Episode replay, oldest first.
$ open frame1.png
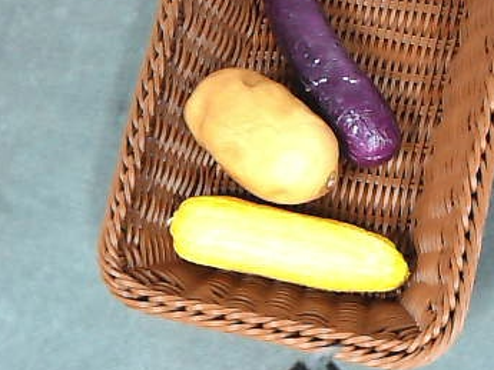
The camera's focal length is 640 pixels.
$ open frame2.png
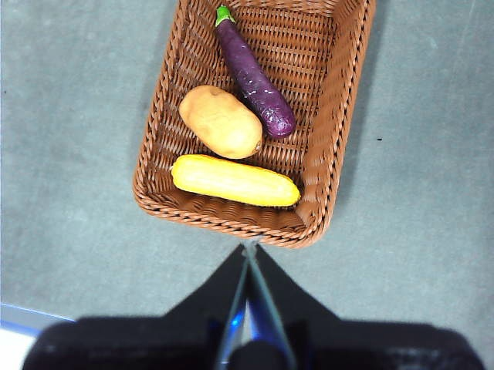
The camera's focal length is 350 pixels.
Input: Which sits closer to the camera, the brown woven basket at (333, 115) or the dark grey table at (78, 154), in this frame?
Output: the brown woven basket
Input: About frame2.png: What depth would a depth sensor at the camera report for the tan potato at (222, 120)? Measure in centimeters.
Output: approximately 32.5 cm
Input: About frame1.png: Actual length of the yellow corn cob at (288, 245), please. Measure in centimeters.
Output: approximately 13.0 cm
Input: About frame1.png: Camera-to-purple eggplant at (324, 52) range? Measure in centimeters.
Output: approximately 34.8 cm
